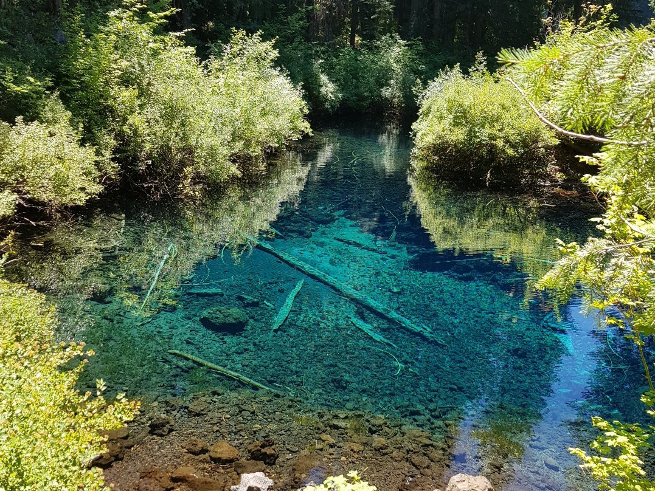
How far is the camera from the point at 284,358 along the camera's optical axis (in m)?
6.20

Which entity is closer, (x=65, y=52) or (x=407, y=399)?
(x=407, y=399)

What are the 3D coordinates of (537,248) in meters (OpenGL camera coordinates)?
(4.71, -0.06, -10.65)

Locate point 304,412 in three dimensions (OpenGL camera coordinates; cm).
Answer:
(-25, -184, -525)

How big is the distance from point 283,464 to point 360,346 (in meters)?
2.38

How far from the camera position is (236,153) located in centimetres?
1486

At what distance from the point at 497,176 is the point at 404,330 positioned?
1051 cm

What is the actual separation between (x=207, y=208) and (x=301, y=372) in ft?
23.9

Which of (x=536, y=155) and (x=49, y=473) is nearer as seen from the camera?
(x=49, y=473)

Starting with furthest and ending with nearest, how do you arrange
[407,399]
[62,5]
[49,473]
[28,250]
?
[62,5], [28,250], [407,399], [49,473]

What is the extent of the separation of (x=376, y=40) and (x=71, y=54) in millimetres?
29053

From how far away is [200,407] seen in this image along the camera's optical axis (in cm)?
518

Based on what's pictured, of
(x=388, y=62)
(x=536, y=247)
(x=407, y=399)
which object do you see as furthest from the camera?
(x=388, y=62)

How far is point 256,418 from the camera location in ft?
16.7

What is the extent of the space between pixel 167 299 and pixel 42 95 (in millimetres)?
5908

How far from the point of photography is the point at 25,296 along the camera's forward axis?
540cm

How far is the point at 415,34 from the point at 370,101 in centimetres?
882

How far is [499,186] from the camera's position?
51.9 feet

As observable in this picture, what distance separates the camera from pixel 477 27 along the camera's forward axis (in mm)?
36912

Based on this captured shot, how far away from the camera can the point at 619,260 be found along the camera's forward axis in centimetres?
236

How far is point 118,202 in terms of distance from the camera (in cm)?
1175

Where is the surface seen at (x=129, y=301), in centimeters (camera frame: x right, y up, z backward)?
(-299, -85, -719)

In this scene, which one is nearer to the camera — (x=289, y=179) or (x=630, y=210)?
(x=630, y=210)
